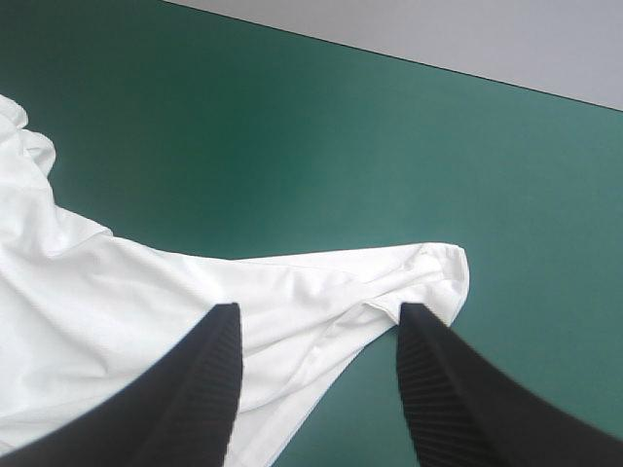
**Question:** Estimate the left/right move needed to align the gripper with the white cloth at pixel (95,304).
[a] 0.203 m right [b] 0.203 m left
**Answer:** b

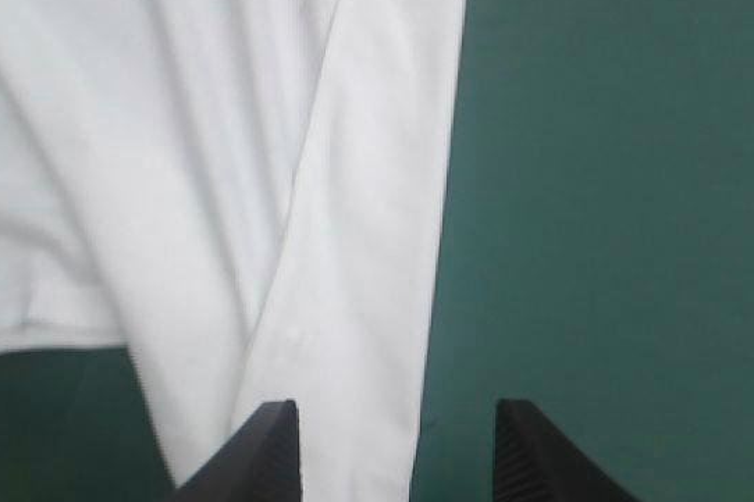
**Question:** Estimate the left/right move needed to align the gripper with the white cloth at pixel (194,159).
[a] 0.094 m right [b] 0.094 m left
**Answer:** b

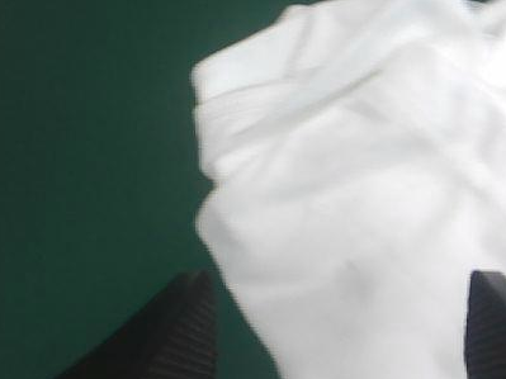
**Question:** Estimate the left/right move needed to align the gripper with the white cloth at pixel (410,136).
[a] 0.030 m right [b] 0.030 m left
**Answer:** a

